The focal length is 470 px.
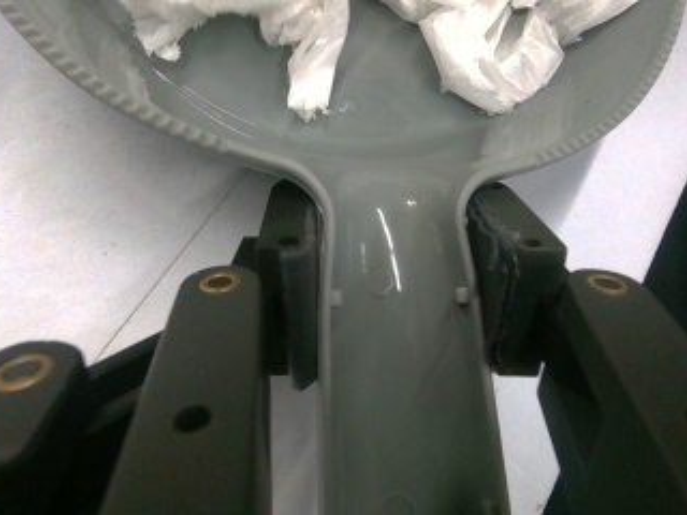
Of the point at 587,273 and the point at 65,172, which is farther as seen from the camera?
the point at 65,172

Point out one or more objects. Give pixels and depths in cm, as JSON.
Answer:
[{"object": "paper scraps", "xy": [481, 54], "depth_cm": 11.4}]

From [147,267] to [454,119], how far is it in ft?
0.27

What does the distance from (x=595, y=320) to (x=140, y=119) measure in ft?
0.28

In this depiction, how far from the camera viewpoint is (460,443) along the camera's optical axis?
7.6 centimetres

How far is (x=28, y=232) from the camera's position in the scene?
10.5cm

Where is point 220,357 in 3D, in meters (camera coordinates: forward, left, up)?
(0.061, 0.016, -0.013)

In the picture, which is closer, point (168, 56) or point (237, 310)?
point (237, 310)

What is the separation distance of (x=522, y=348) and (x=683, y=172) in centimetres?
10.4

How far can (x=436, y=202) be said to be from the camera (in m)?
0.10

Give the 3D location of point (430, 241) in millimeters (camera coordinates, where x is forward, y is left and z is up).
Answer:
(91, -17, 3)

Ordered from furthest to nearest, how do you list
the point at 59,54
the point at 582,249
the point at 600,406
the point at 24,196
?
1. the point at 582,249
2. the point at 24,196
3. the point at 59,54
4. the point at 600,406

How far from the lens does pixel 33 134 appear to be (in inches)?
4.30

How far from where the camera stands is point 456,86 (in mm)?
116

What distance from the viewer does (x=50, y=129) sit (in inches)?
4.33

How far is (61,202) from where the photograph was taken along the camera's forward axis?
107 mm

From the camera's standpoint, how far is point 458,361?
0.08 meters

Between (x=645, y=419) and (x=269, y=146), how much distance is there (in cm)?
8.7
